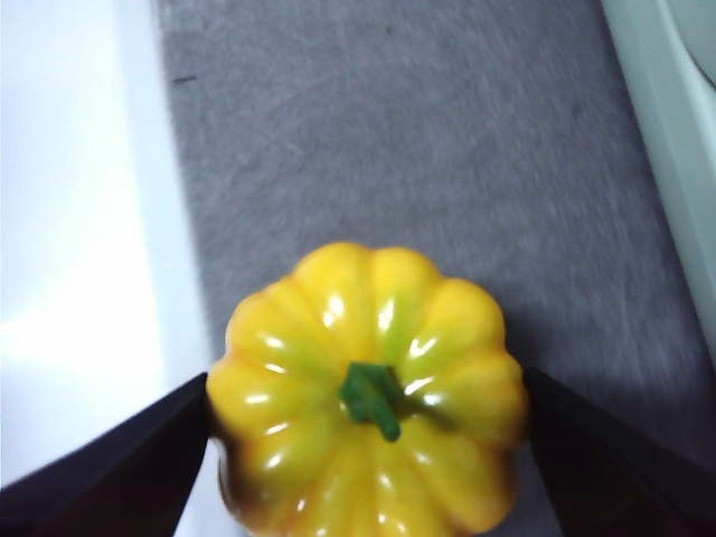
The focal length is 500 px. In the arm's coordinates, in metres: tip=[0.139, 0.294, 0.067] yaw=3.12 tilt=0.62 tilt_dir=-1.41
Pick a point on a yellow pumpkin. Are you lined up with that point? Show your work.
Yellow pumpkin: pixel (368, 379)
Where the gripper would land if lowered vertically: (370, 388)
Offset right in the picture ≈ 0.003 m
Offset up in the picture ≈ 0.002 m
Picture right, in the arm's axes = (cos(yaw), sin(yaw)) = (cos(3.12), sin(3.12)) = (-1.000, 0.022)
Picture up, in the arm's axes = (-sin(yaw), cos(yaw)) = (-0.022, -1.000)
Move = offset right * picture right + offset up * picture up = 0.003 * (-1.000, 0.022) + 0.002 * (-0.022, -1.000) = (-0.003, -0.002) m
Target = tip + move = (0.139, 0.294) + (-0.003, -0.002) = (0.136, 0.292) m
Distance to move = sqrt((-0.003)^2 + (-0.002)^2) = 0.004 m
Lined up (within 0.02 m)? 0.004 < 0.02, so yes
